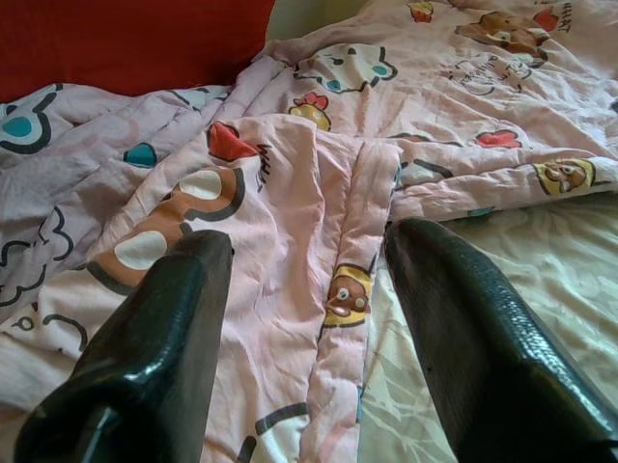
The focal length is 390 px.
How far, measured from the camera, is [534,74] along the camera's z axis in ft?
2.226

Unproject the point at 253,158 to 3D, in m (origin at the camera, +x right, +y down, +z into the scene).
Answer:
(-0.059, -0.073, 0.418)

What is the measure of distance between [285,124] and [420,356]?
1.302ft

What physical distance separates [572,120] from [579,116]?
1.20 inches

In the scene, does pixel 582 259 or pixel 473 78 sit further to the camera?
pixel 473 78

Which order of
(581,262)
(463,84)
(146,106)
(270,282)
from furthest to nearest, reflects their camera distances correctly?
(463,84), (146,106), (581,262), (270,282)

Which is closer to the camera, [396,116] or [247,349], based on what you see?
[247,349]

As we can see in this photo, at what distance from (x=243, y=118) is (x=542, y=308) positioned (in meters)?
0.385

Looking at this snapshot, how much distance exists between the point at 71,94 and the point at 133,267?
10.55 inches

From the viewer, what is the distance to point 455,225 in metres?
0.459

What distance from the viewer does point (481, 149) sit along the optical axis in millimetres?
474

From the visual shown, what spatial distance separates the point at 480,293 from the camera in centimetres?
6.3

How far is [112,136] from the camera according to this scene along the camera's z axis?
0.432 metres

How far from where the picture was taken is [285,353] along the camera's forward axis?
13.32 inches

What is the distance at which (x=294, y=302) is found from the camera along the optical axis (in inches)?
14.40

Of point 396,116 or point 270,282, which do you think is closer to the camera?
point 270,282

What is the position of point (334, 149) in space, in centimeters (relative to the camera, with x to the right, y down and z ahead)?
(3.0, -8.7, 43.5)

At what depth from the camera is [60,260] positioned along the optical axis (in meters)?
0.369

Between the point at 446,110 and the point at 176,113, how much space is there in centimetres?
40.1

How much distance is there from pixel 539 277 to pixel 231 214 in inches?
13.17

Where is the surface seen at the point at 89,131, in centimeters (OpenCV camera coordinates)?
(-24.2, -10.4, 42.6)

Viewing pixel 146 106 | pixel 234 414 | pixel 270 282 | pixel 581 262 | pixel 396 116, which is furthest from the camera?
pixel 396 116

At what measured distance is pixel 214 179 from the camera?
388 mm
